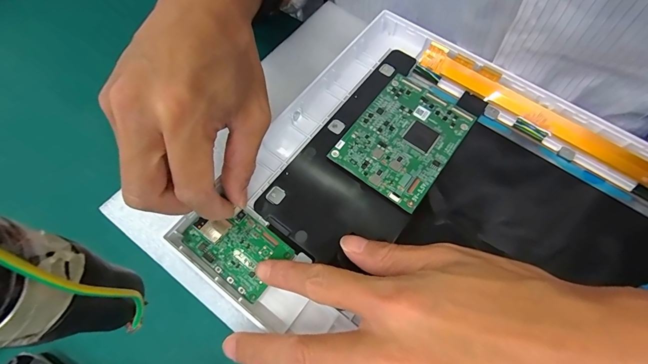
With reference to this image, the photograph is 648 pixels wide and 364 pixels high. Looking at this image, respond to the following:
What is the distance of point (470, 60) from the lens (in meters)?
0.255

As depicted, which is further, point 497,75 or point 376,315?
point 497,75

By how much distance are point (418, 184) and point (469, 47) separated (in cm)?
12.5

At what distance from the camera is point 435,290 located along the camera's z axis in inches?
5.52

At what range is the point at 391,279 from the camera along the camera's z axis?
151mm

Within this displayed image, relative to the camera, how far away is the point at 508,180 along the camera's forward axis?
1.060 ft

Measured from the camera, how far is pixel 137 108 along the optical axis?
143mm

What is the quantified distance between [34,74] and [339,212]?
49.2 cm

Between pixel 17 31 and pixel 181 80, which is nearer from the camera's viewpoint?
pixel 181 80

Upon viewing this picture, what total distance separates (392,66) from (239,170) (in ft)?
0.513

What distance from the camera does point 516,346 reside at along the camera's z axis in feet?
0.401

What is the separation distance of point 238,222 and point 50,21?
426 millimetres

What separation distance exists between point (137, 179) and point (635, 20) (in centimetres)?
26.9

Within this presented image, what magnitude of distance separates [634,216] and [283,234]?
0.922 feet

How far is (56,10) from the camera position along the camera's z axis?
409mm

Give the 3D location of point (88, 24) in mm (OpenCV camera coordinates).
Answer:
(-326, -219, 450)

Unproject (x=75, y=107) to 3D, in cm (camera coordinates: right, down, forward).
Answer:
(-38.8, -11.6, 50.8)

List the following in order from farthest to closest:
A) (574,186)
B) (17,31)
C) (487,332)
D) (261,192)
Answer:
(17,31) > (574,186) > (261,192) > (487,332)

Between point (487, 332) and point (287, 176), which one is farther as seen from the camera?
point (287, 176)

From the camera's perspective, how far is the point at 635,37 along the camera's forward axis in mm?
180

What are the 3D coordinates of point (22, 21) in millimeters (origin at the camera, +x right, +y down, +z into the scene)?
(-363, -193, 392)

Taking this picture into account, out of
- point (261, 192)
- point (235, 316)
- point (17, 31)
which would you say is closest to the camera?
point (235, 316)

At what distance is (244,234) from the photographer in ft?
0.681
